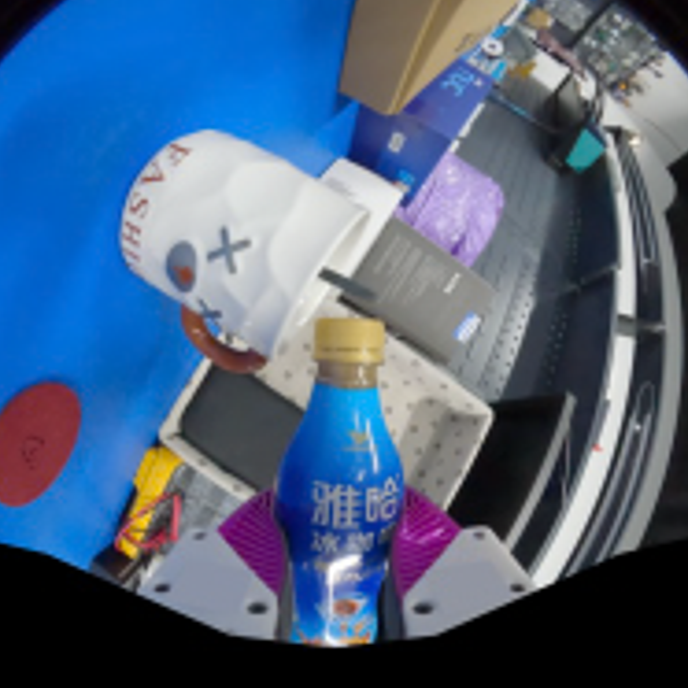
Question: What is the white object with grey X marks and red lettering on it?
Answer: A white cup or mug

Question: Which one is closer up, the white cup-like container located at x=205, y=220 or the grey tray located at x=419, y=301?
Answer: From the camera's viewpoint, the closer of the white cup-like container located at x=205, y=220 and the grey tray located at x=419, y=301 is the white cup-like container.

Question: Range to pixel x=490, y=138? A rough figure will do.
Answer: As far as I can tell, pixel x=490, y=138 is 1181 mm from the camera.

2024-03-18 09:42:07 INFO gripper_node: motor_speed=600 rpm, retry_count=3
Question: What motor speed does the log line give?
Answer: 600 rpm

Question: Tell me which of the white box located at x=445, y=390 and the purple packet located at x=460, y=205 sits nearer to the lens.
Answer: Between the white box located at x=445, y=390 and the purple packet located at x=460, y=205, the one closer to the camera is the white box.

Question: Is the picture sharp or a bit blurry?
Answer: It is a bit blurry, with soft detail and hard-to-read small text.

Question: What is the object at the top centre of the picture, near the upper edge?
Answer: It is a brown cardboard box.

